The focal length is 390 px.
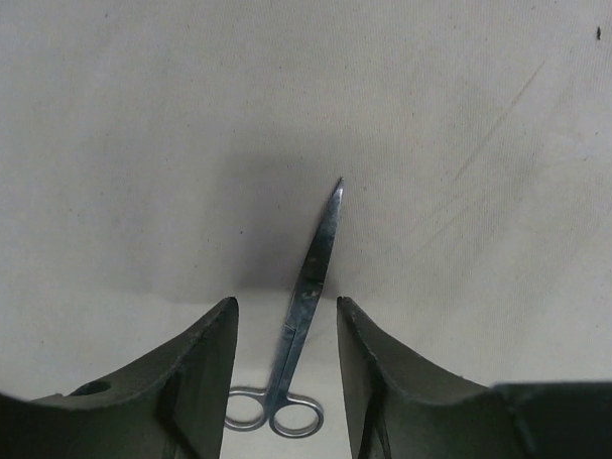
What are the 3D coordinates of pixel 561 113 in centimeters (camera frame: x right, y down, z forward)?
(8.1, -3.7, 12.4)

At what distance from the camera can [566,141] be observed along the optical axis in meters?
0.128

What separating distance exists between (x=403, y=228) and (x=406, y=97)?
1.81 inches

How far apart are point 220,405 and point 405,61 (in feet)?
0.372

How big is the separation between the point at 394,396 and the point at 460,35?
0.102 m

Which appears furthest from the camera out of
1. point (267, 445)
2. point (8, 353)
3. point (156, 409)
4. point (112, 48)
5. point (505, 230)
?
point (267, 445)

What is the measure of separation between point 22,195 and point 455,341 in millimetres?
177

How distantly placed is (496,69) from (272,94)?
0.068 metres

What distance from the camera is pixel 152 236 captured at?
0.474 feet

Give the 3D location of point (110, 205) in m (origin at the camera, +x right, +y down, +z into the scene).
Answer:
(-0.069, -0.009, 0.139)

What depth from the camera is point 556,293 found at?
0.155m

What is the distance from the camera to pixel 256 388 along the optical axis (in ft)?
0.590

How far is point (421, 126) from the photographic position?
126mm

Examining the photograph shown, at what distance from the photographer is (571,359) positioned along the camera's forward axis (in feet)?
0.564

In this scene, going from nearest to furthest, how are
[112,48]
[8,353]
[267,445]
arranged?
[112,48]
[8,353]
[267,445]

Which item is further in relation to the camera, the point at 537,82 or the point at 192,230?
the point at 192,230

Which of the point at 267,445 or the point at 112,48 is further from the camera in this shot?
the point at 267,445

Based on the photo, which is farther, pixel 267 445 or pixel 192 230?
pixel 267 445

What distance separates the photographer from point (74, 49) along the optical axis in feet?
0.382

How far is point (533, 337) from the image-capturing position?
6.53 inches

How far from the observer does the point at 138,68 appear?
0.119 m

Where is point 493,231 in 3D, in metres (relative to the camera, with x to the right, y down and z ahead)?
(0.069, 0.001, 0.143)

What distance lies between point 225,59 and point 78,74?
0.045 meters
